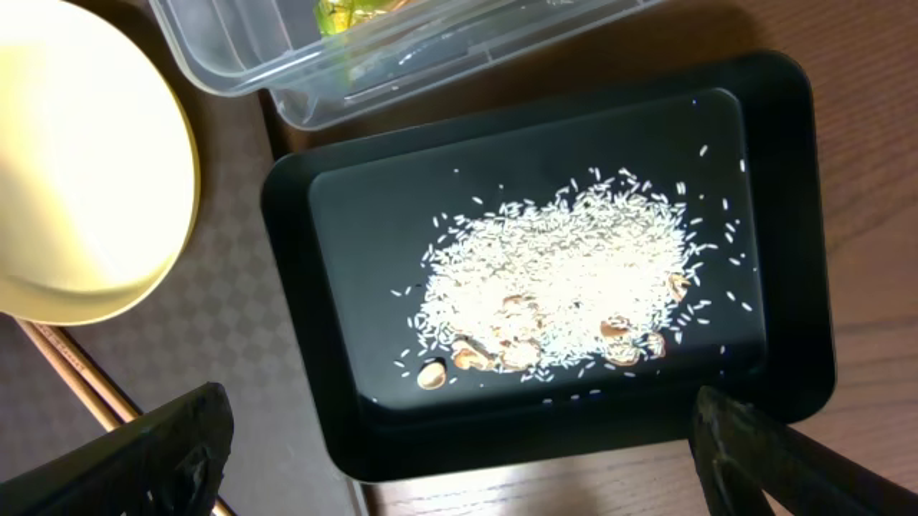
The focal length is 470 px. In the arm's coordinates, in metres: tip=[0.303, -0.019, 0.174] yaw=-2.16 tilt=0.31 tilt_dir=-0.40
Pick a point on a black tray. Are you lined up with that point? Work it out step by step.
Black tray: at (352, 230)
Where the gripper would land: (475, 276)
Offset right in the picture ~ -0.072 m
Offset up in the picture ~ 0.027 m
Picture right, in the arm's axes = (cos(yaw), sin(yaw)) = (cos(-2.16), sin(-2.16)) = (-0.556, -0.831)
Picture up, in the arm's axes = (-sin(yaw), cos(yaw)) = (0.831, -0.556)
Move = offset right * picture right + offset up * picture up = -0.072 * (-0.556, -0.831) + 0.027 * (0.831, -0.556) = (0.062, 0.045) m
New position = tip + move = (0.303, -0.019) + (0.062, 0.045) = (0.365, 0.026) m
Length of the move = sqrt(0.062**2 + 0.045**2) = 0.077 m
Lined up (within 0.02 m)? 0.077 >= 0.02, so no
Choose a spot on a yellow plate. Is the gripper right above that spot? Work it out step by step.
Yellow plate: at (96, 144)
Where the gripper would land: (475, 276)
Offset right in the picture ~ -0.227 m
Offset up in the picture ~ 0.078 m
Picture right, in the arm's axes = (cos(yaw), sin(yaw)) = (cos(-2.16), sin(-2.16)) = (-0.556, -0.831)
Picture up, in the arm's axes = (-sin(yaw), cos(yaw)) = (0.831, -0.556)
Move = offset right * picture right + offset up * picture up = -0.227 * (-0.556, -0.831) + 0.078 * (0.831, -0.556) = (0.191, 0.145) m
New position = tip + move = (0.303, -0.019) + (0.191, 0.145) = (0.494, 0.126) m
Length of the move = sqrt(0.191**2 + 0.145**2) = 0.240 m
Lined up (within 0.02 m)? 0.240 >= 0.02, so no
